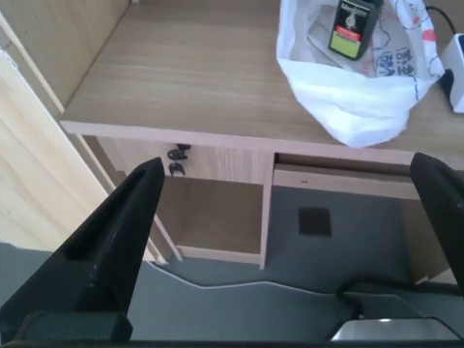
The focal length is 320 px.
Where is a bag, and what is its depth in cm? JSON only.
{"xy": [358, 95], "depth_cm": 40.1}
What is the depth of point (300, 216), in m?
1.156
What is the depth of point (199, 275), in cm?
102.8
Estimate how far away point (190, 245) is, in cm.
95.6
